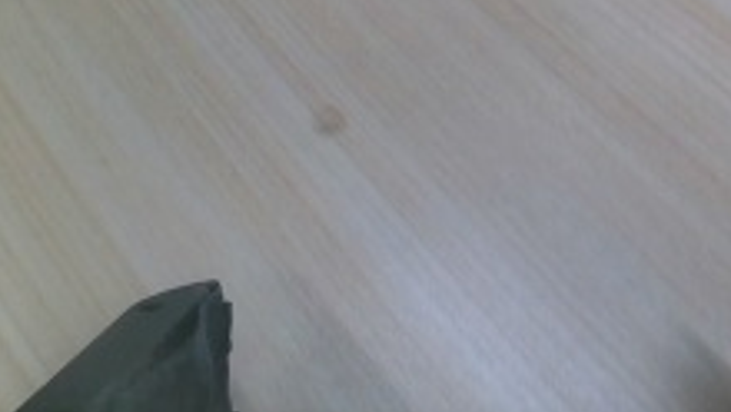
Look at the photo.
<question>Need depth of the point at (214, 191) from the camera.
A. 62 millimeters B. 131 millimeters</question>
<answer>B</answer>
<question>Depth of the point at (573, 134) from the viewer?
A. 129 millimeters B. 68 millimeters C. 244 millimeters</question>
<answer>A</answer>
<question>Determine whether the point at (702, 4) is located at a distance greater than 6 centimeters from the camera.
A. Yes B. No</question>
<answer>A</answer>
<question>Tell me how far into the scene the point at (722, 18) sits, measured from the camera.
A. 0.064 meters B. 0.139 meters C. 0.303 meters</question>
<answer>B</answer>
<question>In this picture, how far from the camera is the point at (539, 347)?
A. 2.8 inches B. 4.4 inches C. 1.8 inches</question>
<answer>B</answer>
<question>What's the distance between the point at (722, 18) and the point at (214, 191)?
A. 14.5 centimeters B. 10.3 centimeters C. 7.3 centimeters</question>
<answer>B</answer>
